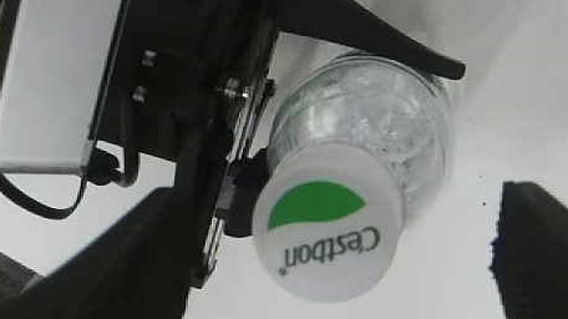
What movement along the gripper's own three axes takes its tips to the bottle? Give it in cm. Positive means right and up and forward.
(0.4, 0.3, 2.7)
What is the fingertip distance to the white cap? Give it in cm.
1.0
